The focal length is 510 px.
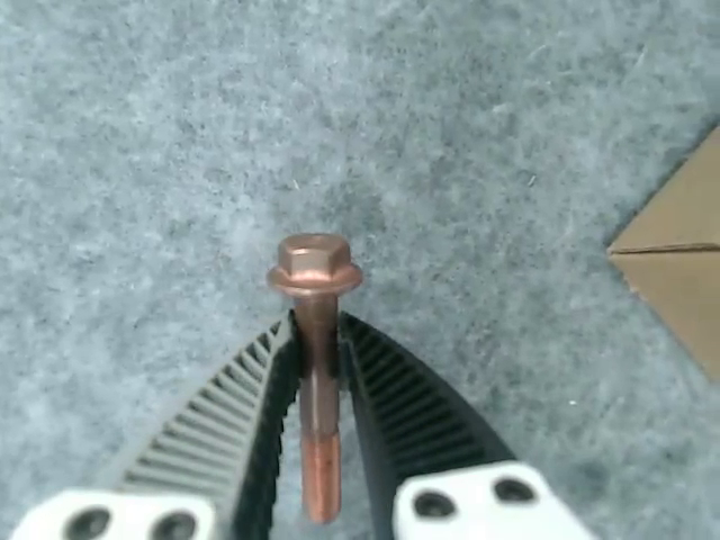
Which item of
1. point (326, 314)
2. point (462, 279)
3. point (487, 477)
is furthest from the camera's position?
point (462, 279)

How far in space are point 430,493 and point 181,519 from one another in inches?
1.38

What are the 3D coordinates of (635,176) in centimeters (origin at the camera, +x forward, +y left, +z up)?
(14.8, -8.0, 2.8)

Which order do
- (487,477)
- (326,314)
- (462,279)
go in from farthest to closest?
(462,279) → (326,314) → (487,477)

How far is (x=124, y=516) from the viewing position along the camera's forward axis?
6.9 centimetres

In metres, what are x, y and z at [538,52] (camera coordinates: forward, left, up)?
(0.141, -0.050, 0.061)

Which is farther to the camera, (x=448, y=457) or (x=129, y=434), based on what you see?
(x=129, y=434)

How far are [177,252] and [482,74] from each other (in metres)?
0.095

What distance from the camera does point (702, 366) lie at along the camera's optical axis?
0.498 feet

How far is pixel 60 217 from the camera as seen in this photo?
131mm

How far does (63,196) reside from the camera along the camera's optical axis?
5.14 inches

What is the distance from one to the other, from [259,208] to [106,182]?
3.9 centimetres

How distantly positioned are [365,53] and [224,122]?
41 mm

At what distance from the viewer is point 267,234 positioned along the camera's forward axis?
0.136 metres

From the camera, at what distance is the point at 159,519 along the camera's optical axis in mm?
69

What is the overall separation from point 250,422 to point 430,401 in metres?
0.034

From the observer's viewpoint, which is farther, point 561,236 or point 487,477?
point 561,236

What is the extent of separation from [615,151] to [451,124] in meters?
0.050

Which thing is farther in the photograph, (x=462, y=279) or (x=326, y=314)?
(x=462, y=279)

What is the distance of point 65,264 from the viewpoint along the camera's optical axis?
0.430 ft

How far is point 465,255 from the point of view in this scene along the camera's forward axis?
14.2 centimetres

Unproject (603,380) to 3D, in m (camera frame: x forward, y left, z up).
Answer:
(0.149, -0.072, -0.031)

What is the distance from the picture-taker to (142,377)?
0.134 meters
